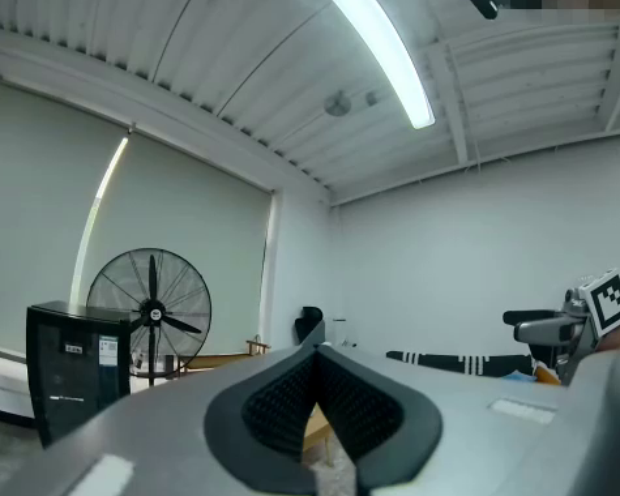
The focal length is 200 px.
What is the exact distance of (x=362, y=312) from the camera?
2436 mm

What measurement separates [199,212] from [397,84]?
1.986 m

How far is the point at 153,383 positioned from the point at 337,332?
2.036 meters

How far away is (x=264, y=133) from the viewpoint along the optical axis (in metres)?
1.980

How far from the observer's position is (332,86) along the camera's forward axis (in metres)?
1.400

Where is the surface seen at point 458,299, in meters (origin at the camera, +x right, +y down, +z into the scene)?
(1.583, 0.552, 1.752)

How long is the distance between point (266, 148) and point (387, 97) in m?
1.418

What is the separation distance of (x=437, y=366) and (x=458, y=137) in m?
2.339

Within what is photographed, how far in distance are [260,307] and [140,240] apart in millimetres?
1384

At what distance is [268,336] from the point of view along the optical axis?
1986 mm

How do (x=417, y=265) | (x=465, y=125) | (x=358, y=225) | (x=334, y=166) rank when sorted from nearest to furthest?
(x=465, y=125)
(x=417, y=265)
(x=334, y=166)
(x=358, y=225)

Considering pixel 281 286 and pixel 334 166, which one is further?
pixel 334 166

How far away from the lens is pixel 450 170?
1963 mm

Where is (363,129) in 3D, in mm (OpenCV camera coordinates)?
(554, -1247, 1845)

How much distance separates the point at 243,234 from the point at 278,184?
2.653 ft

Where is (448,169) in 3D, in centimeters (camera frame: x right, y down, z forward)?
(163.4, -94.7, 194.5)

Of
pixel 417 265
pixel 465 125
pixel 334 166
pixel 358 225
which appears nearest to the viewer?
pixel 465 125

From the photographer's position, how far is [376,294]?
7.807ft

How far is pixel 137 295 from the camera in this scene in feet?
3.013

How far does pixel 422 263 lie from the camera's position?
210.9 centimetres

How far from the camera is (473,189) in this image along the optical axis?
1864mm

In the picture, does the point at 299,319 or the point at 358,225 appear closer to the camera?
the point at 299,319

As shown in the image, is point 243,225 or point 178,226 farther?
point 243,225
